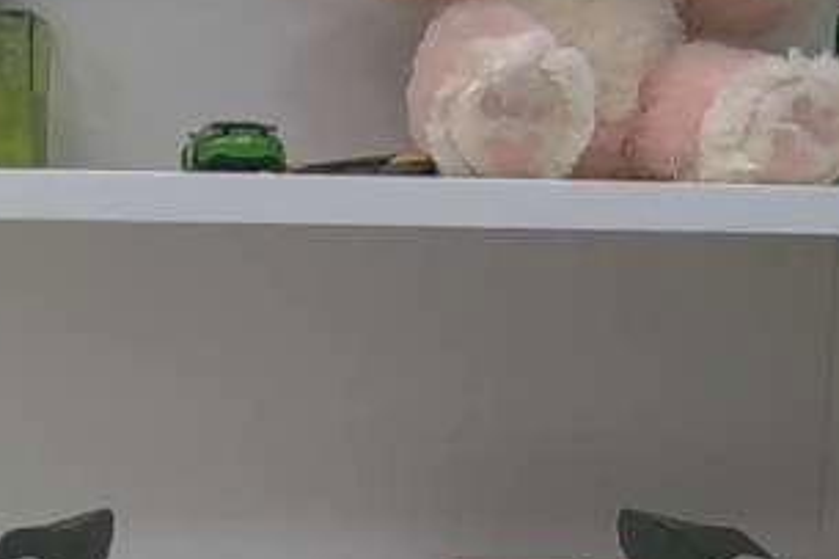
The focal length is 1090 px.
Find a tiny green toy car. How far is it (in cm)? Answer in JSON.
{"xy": [232, 144], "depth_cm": 45.4}
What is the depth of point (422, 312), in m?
0.637
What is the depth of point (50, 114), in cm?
61.9
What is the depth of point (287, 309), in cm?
63.3
